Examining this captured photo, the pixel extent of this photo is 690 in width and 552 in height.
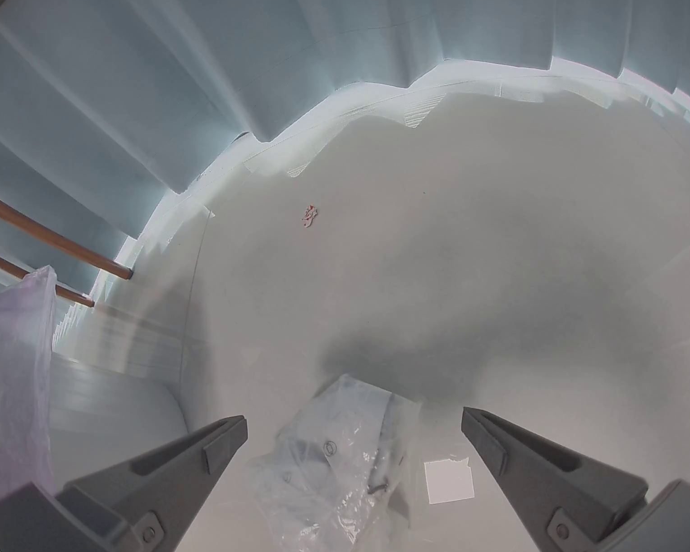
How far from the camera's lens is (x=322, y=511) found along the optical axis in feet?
0.274

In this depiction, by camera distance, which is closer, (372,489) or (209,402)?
(372,489)

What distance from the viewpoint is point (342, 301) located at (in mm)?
205

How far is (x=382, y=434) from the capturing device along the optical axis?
0.098 metres

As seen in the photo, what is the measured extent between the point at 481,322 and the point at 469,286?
30 millimetres

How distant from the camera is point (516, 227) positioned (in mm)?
176

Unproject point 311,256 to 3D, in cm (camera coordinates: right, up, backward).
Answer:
(-3.5, 2.0, -24.3)

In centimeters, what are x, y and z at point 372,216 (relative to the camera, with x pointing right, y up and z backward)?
(2.8, 6.1, -23.8)

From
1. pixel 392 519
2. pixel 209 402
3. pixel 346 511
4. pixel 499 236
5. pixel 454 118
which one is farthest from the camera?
pixel 454 118

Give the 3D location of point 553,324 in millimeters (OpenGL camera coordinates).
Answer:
(152, -31, -131)

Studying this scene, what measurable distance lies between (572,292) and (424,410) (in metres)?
0.148

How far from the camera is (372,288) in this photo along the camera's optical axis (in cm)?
20.0

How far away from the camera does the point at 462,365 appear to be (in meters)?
0.145

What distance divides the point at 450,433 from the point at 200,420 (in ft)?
0.818

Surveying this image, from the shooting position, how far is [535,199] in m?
0.179

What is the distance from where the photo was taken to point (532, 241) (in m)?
0.164

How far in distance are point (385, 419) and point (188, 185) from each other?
0.497 m

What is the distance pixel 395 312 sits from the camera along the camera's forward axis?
0.182m

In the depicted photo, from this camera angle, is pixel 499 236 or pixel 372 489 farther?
pixel 499 236

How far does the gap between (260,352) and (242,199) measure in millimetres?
258

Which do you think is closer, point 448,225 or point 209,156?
point 448,225

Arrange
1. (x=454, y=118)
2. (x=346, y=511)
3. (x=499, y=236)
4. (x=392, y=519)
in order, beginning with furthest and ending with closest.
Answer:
(x=454, y=118), (x=499, y=236), (x=392, y=519), (x=346, y=511)

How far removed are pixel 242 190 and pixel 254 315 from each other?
0.242 m
